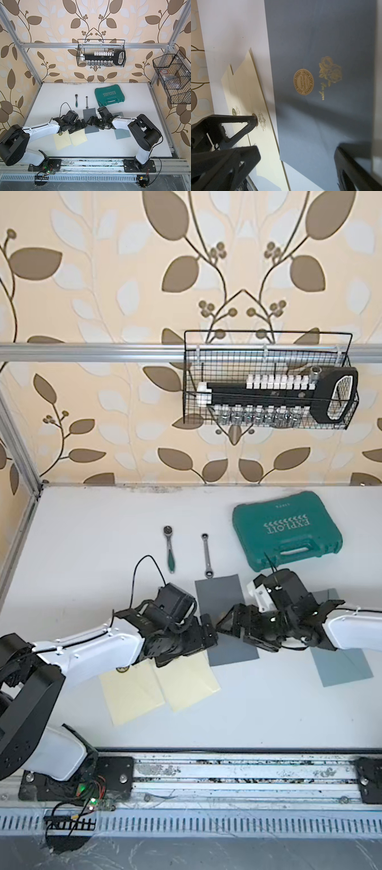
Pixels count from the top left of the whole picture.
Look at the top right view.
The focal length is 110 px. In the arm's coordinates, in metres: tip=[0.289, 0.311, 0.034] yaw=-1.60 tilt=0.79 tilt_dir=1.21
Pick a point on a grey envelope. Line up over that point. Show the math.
Grey envelope: pixel (321, 41)
Spot straight below the gripper: (308, 137)
Gap right in the image ≈ 0.008 m
Gap up in the image ≈ 0.090 m
Image right, in the arm's axes = (cos(yaw), sin(yaw)) = (cos(-1.60), sin(-1.60)) = (-0.029, -1.000)
Image up, in the arm's axes = (-sin(yaw), cos(yaw)) = (1.000, -0.029)
Move = gap right · image right + gap up · image up = 0.008 · (-0.029, -1.000) + 0.090 · (1.000, -0.029) = (0.090, -0.011) m
Goal = tip + move = (0.289, 0.311) + (0.090, -0.011) = (0.379, 0.300) m
Distance to move = √(0.090² + (-0.011)²) = 0.091 m
Lined up before the move (within 0.02 m)? 0.091 ≥ 0.02, so no
